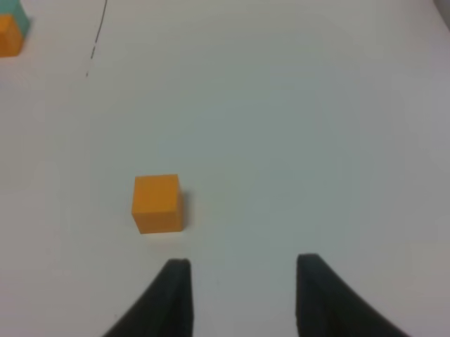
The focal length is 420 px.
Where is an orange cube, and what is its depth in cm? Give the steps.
Position in the image: (158, 202)
Edge pixels: (156, 175), (159, 232)
Span in the image = √((159 - 156)² + (232 - 175)²) = 57 px
Physical span ≈ 5.3 cm
Depth = focal length · physical span / span in the image = 420 · 5.3 / 57 = 39.1 cm
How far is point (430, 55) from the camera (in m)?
0.546
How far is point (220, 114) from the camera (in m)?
0.496
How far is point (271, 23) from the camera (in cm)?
60.7
